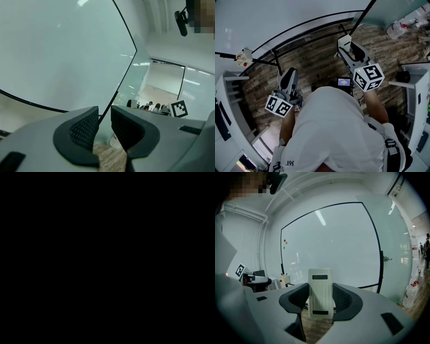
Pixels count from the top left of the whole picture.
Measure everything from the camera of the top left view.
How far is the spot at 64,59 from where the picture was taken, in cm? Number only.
36.1

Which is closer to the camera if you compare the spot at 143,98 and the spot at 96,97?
spot at 96,97

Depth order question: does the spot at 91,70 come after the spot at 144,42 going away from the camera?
nope

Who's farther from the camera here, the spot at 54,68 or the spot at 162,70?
spot at 162,70

